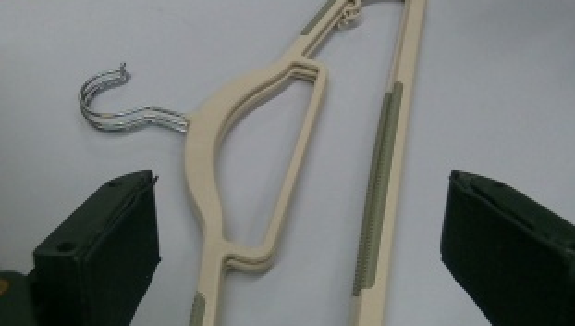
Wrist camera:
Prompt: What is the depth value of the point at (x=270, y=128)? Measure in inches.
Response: 10.4 in or so.

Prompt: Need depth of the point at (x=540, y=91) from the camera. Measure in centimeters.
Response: Looks like 30.6 cm.

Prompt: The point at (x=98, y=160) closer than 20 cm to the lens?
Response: no

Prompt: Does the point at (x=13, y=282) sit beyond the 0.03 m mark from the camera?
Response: yes

